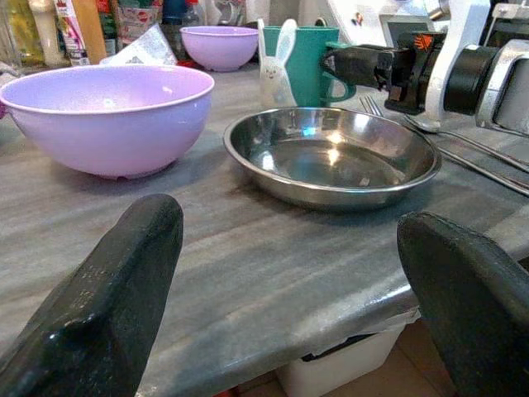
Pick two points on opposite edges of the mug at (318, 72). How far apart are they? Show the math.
Real size ≈ 7.2 cm
Edges: (305, 27), (327, 103)
Size in the image = √((327 - 305)² + (103 - 27)²) = 79 px
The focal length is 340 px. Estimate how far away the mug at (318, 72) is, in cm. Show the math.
Distance = focal length · real size / size in the image = 340 · 7.2 / 79 = 31.0 cm
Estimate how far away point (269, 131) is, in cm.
30.2
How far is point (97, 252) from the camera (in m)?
0.068
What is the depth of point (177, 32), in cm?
61.6
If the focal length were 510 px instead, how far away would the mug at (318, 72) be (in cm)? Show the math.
Distance = focal length · real size / size in the image = 510 · 7.2 / 79 = 46.5 cm
